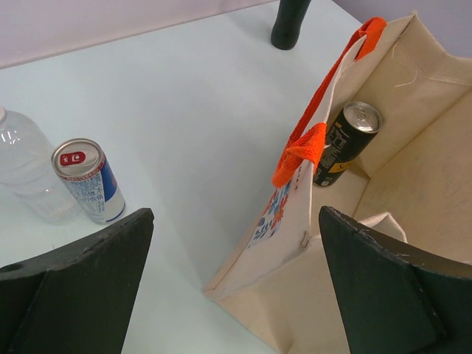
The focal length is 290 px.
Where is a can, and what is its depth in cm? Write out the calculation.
Location: (79, 161)
Opposite edges: (71, 193), (110, 168)
Size in pixels = sqrt((110 - 71)**2 + (193 - 168)**2) = 46 px
True size ~ 5.0 cm
Depth = focal length * true size / size in pixels = 290 * 5.0 / 46 = 31.5 cm
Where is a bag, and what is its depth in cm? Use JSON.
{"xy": [382, 66], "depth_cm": 36.0}
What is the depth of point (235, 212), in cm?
44.4
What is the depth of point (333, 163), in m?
0.431
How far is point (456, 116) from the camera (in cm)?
32.8
